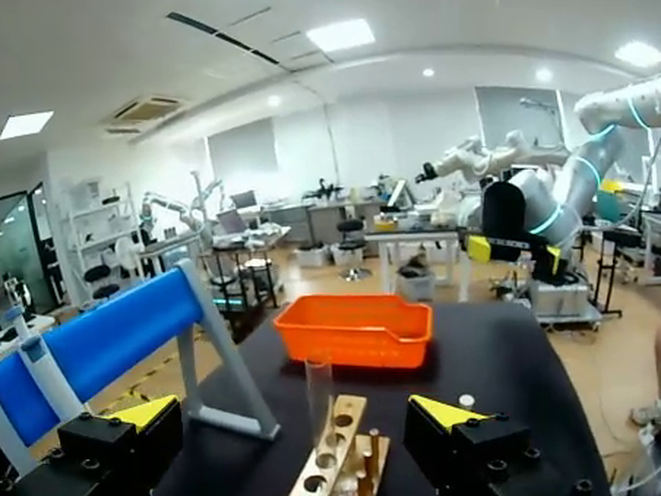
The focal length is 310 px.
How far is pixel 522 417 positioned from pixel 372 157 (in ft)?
17.187

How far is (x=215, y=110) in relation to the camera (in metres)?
4.174

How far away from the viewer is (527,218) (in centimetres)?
50.4

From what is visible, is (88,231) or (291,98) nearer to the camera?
(88,231)

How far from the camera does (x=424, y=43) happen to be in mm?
2965

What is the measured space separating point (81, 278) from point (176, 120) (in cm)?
282.3

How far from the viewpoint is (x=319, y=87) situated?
4.207 m

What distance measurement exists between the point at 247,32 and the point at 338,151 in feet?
10.676

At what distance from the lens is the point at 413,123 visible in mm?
4878

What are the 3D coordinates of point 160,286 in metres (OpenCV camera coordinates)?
(-0.187, 0.039, 0.304)

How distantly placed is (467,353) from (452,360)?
42mm

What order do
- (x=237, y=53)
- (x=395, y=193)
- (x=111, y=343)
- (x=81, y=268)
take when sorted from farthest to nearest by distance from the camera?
1. (x=81, y=268)
2. (x=237, y=53)
3. (x=395, y=193)
4. (x=111, y=343)

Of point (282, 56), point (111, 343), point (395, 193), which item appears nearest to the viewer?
point (111, 343)

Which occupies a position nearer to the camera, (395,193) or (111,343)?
(111,343)

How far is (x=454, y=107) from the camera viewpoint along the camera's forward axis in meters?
4.588

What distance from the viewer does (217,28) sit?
2048 mm

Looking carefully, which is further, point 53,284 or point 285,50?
point 53,284

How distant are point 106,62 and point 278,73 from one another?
2.245m

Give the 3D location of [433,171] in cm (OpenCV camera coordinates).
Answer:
(63.8, -47.6, 180.7)

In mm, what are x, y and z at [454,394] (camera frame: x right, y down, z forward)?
(205, 225, 430)

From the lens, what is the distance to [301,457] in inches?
13.55

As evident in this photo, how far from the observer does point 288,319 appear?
630mm

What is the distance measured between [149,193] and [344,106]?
12.655 ft
